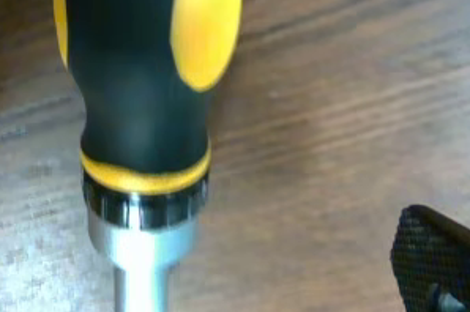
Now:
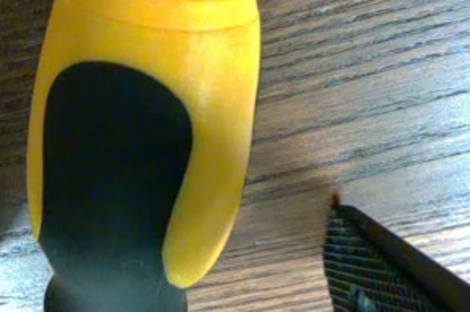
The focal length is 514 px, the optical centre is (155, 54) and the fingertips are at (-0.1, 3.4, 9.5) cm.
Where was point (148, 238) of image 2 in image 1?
[157, 28]
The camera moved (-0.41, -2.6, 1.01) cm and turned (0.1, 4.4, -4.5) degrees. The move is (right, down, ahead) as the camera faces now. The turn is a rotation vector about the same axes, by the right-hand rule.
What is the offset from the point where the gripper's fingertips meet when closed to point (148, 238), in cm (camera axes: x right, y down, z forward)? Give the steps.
Same point in image 1: (157, 28)
Lens distortion: small
Corrected for the turn = (157, 28) rotated by (-0.1, -4.4, 4.5) degrees = (120, 28)
Parallax in y = 28 - 238 = -210 px
Pixels from centre = 28 - 54 = -26 px
Depth = (focal length × move down - pixels from centre × move ahead) / parallax = (514 × (-2.6) - (-26) × 1.01) / (-210) = (-1336.4 - (-26.26)) / (-210) = -1310.14 / (-210) = 6.2 cm
Right of the camera = (x - centre x) × depth / focal length = (148 - 155) × 6.2 / 514 = -0.1 cm
Down from the camera = (y - centre y) × depth / focal length = (238 - 54) × 6.2 / 514 = 2.2 cm
Offset = (right, down, depth) - fingertips = (-0.1, 2.2, 6.2) - (-0.1, 3.4, 9.5) = (0.0, -1.2, -3.3) cm
Would the fingertips close on that exact spot? no
